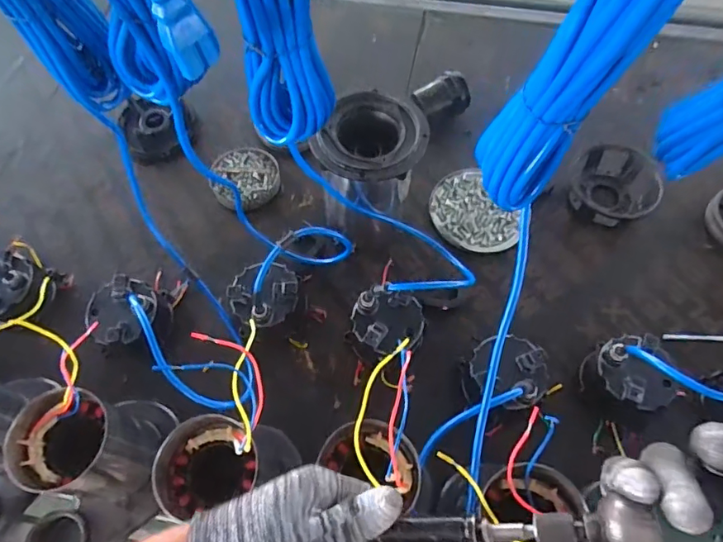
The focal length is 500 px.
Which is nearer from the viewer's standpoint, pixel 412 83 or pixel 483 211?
pixel 483 211

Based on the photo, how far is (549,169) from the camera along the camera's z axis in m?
0.375

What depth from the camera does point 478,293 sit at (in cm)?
69.5

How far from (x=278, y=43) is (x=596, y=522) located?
35.1 cm

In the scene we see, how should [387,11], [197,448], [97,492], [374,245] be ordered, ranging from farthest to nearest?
1. [387,11]
2. [374,245]
3. [97,492]
4. [197,448]

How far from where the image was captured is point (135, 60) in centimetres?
40.7

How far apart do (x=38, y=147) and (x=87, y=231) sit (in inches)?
7.75

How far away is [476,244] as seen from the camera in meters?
0.738

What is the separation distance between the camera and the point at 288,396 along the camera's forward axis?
63.3 centimetres

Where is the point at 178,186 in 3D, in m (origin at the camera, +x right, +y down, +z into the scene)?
(-0.297, -0.137, 0.805)

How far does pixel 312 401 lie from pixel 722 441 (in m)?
0.466

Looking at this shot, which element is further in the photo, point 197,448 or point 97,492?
point 97,492

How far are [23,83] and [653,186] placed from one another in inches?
41.74

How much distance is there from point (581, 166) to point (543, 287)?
220mm

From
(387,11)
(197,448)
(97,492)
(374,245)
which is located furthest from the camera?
(387,11)

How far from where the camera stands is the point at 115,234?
75.3 cm

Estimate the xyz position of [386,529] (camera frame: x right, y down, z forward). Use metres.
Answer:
(0.015, 0.158, 0.307)

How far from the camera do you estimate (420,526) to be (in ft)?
1.014

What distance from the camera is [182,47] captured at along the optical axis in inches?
10.93

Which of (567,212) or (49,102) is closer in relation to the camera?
(567,212)

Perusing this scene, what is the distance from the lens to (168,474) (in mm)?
467

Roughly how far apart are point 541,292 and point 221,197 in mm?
488

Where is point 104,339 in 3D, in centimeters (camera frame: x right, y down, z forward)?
(-31.3, 8.3, 60.6)
